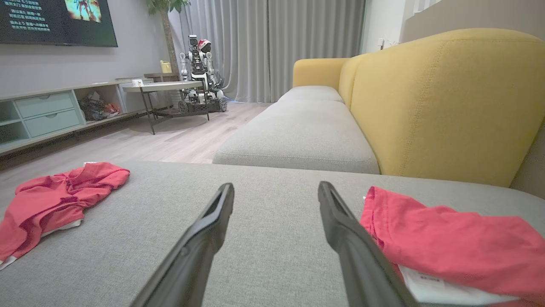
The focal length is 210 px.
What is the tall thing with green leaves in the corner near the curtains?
It is a tall indoor plant.

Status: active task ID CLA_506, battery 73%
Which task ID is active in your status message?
CLA_506

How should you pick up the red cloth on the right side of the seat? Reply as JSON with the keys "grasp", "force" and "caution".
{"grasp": "pinch a raised fold of the fabric between both fingers", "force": "gentle but firm enough to stop it slipping", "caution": "avoid catching the seat cover underneath"}

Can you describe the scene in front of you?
You are in a living room, looking across a grey seat with a piece of red fabric on either side of your gripper. A sofa with grey seats and a yellow backrest runs along the right, while a low cabinet and a wall-mounted screen are on the left. At the back, a robot stands near a small table in front of grey curtains.

Please report the distance between the lens and the low cabinet seen at <47, 115>. Report lengths in m.
approx. 1.63 meters

